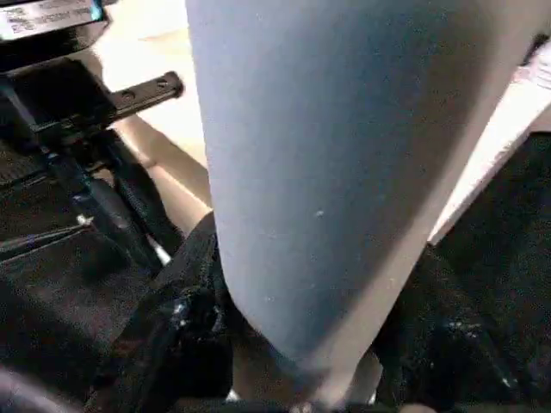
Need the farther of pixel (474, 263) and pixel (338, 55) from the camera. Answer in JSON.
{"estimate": "pixel (474, 263)"}
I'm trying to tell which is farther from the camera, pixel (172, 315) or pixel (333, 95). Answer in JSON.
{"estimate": "pixel (172, 315)"}
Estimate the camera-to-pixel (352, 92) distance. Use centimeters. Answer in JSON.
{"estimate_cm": 4.0}
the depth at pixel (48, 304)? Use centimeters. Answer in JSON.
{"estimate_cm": 18.8}
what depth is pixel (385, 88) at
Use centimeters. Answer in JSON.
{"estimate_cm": 4.0}
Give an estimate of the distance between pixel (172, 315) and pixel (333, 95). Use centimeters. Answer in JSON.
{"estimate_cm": 5.0}
